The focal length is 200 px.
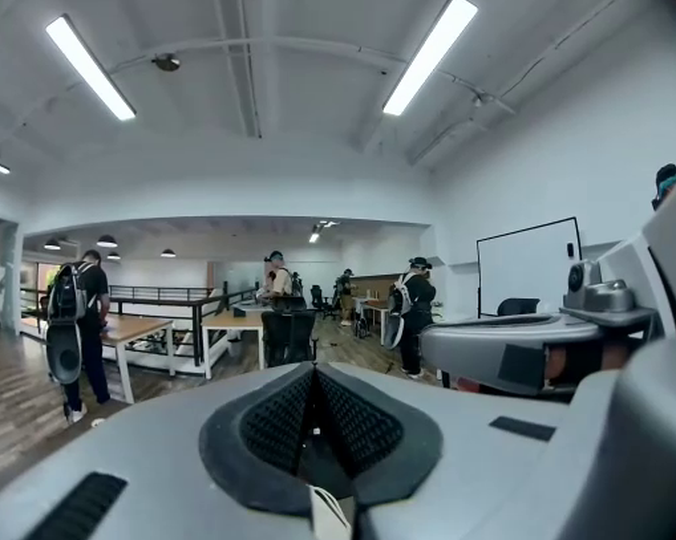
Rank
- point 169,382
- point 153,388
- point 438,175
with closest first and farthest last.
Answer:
point 153,388
point 169,382
point 438,175

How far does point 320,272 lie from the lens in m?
5.289

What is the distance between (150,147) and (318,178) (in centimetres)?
272.9

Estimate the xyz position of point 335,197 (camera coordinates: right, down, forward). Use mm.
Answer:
(-24, -1022, 2697)

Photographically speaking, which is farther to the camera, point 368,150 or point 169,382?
point 368,150

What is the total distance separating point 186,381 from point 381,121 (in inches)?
157.75

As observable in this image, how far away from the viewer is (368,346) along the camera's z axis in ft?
12.078

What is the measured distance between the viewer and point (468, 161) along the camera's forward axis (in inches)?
94.05

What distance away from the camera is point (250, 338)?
151.00 inches

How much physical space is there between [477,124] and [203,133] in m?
3.729

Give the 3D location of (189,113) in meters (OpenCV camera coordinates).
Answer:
(-1.971, -2.178, 1.840)

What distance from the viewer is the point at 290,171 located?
2556 mm

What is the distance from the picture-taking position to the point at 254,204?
2.399 m

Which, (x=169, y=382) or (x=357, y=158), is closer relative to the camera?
(x=169, y=382)

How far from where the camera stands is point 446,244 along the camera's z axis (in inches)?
115.74

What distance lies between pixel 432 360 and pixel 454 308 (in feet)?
10.648

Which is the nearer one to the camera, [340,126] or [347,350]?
[340,126]

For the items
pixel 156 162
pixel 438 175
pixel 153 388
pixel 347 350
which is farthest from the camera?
pixel 347 350

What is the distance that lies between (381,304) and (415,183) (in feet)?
8.361

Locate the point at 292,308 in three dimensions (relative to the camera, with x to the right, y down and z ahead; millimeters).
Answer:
(-418, 365, 1820)

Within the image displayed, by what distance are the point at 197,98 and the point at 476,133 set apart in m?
3.689

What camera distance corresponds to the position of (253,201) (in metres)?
2.399

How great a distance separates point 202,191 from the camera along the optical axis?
222.4 cm
